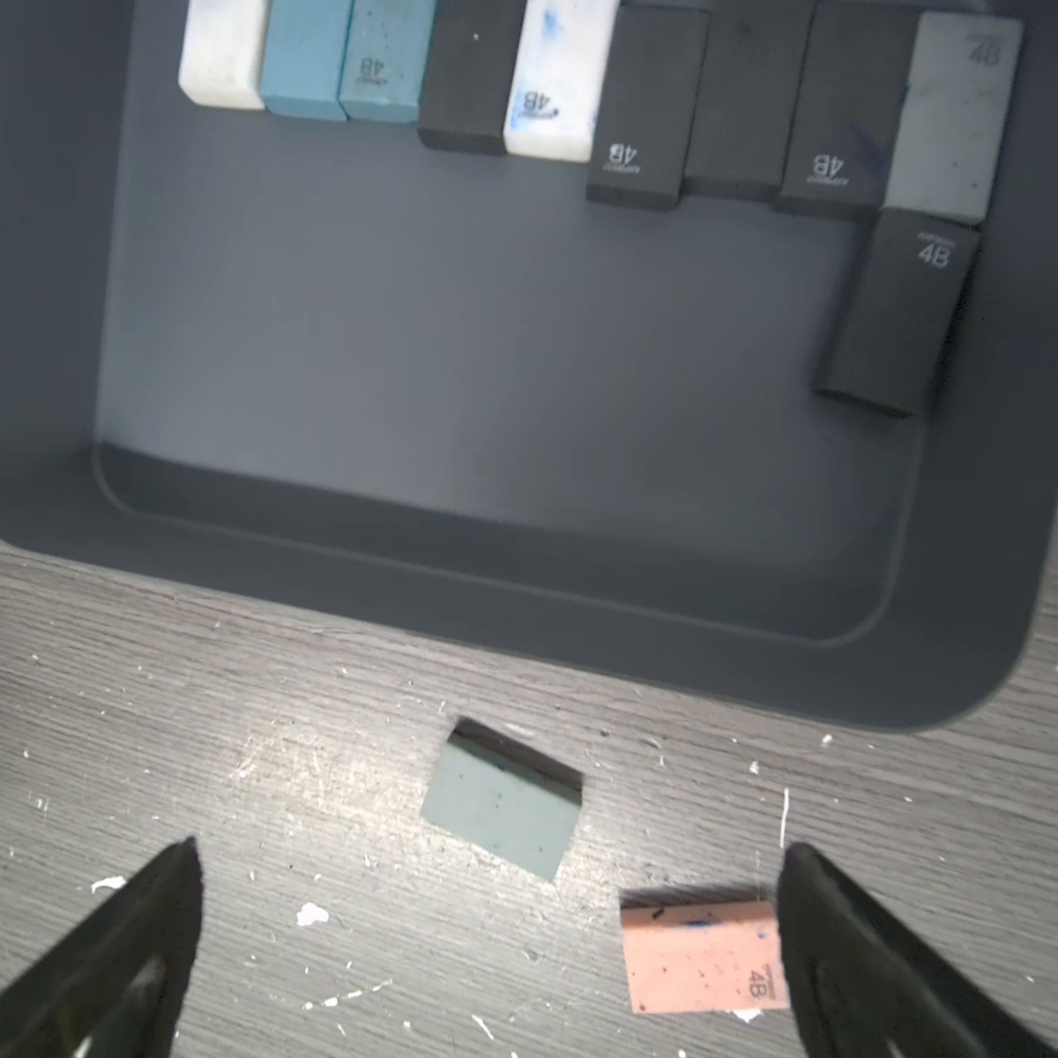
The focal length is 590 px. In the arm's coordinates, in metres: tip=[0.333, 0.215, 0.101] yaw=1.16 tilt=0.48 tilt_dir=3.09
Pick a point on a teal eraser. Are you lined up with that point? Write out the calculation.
Teal eraser: pixel (499, 812)
Where the gripper would land: (559, 705)
Error right in the image ≈ -0.017 m
Error up in the image ≈ -0.029 m
Image right, in the arm's axes = (cos(yaw), sin(yaw)) = (cos(1.16), sin(1.16)) = (0.399, 0.917)
Image up, in the arm's axes = (-sin(yaw), cos(yaw)) = (-0.917, 0.399)
Move = error right × image right + error up × image up = -0.017 × (0.399, 0.917) + (-0.029) × (-0.917, 0.399) = (0.020, -0.027) m
Goal = tip + move = (0.333, 0.215) + (0.020, -0.027) = (0.353, 0.188) m
Length of the move = √(0.020² + (-0.027)²) = 0.034 m
Lined up (within 0.02 m)? 0.034 ≥ 0.02, so no
